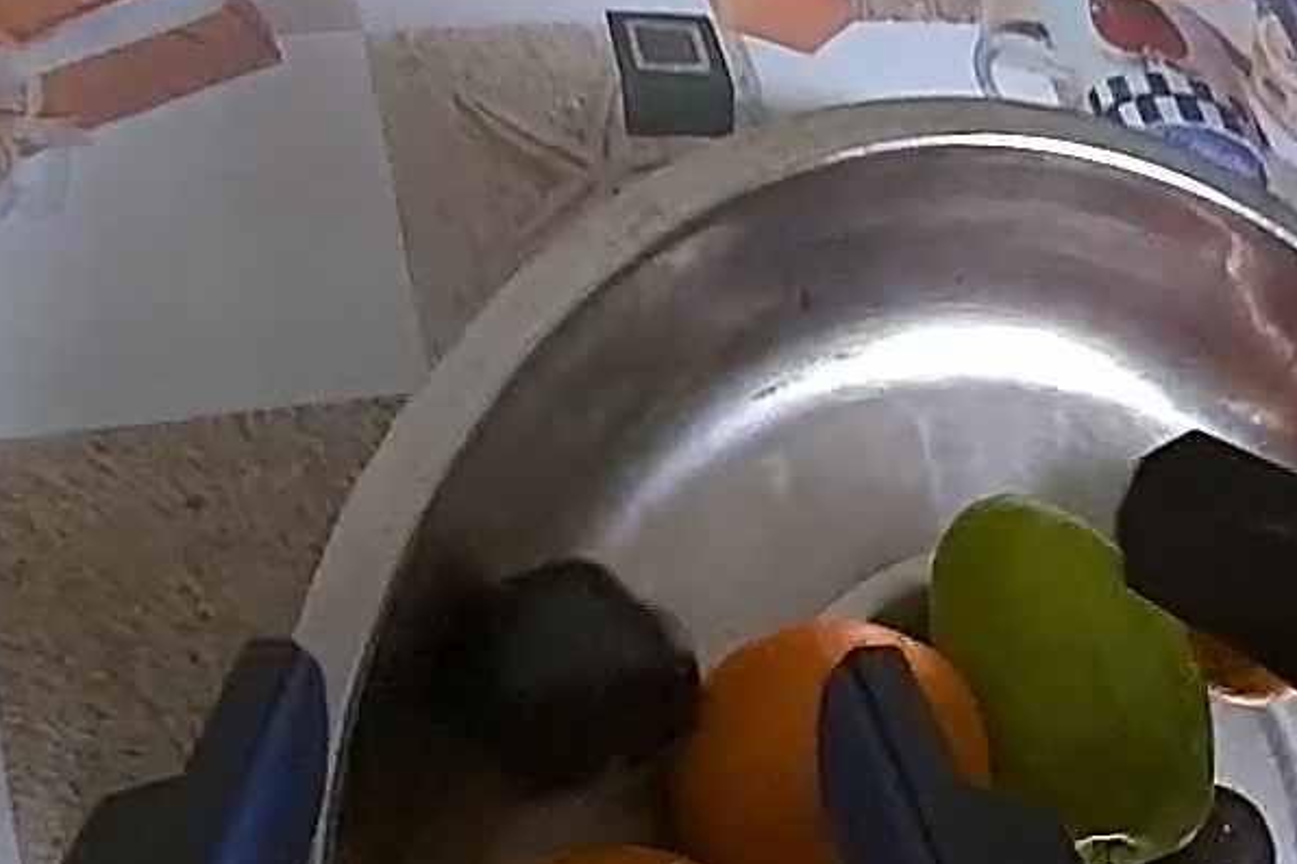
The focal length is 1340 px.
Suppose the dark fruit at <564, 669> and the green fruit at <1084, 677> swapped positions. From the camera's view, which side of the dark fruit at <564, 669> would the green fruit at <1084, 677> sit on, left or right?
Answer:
left
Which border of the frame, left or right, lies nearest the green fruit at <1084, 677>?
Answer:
right
